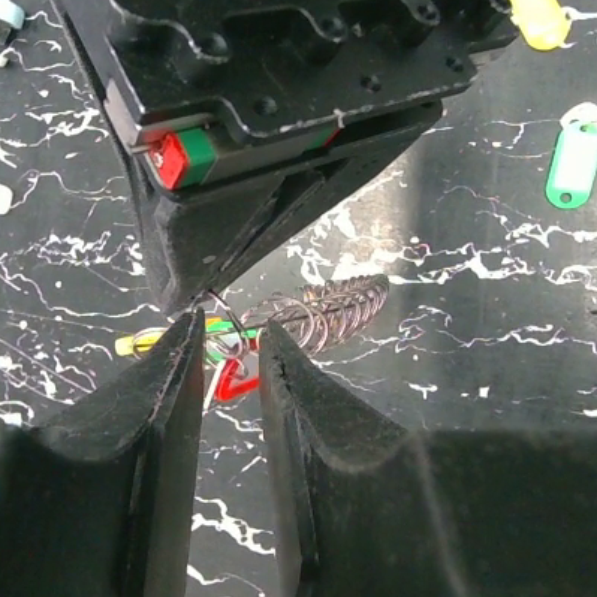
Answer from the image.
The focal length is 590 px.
After spinning the image a full circle, would the green-tagged key at (x=581, y=144) lie right or left of centre?
=> right
A crop window starts centred on the image; to bring it closer to the yellow-tagged key at (x=540, y=18), should it slide right or left?
=> right
With pixel columns counted from the left edge, is the green-tagged key at (x=581, y=144)'s column minus the centre column negative or positive?
=> positive
A horizontal line sweeps down the photo from the top edge. Which of the yellow-tagged key at (x=540, y=18) or the green-tagged key at (x=581, y=144) does it touch first?
=> the yellow-tagged key
